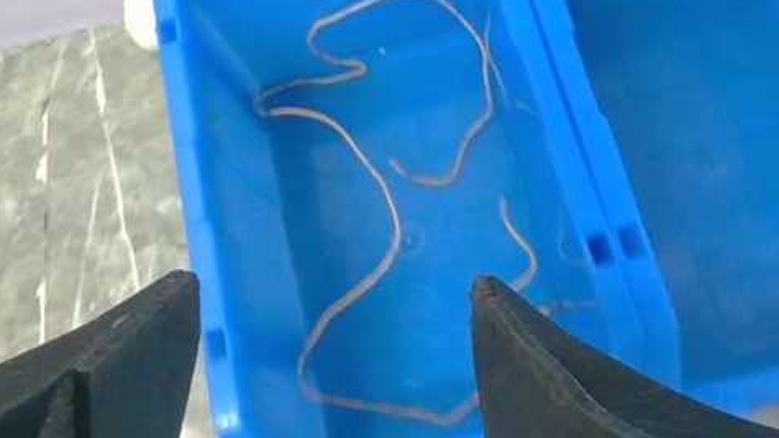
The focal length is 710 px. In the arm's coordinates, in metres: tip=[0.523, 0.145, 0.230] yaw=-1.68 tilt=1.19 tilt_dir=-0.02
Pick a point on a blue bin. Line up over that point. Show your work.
Blue bin: at (291, 227)
Spot straight below the gripper: (444, 371)
Error right in the picture ≈ -0.080 m
Error up in the picture ≈ 0.076 m
Picture right, in the arm's axes = (cos(yaw), sin(yaw)) = (cos(-1.68), sin(-1.68)) = (-0.109, -0.994)
Picture up, in the arm's axes = (-sin(yaw), cos(yaw)) = (0.994, -0.109)
Move = error right × picture right + error up × picture up = -0.080 × (-0.109, -0.994) + 0.076 × (0.994, -0.109) = (0.084, 0.071) m
New position = tip + move = (0.523, 0.145) + (0.084, 0.071) = (0.607, 0.216) m
Length of the move = √(0.084² + 0.071²) = 0.110 m
Already lined up (within 0.02 m)? 0.110 ≥ 0.02, so no
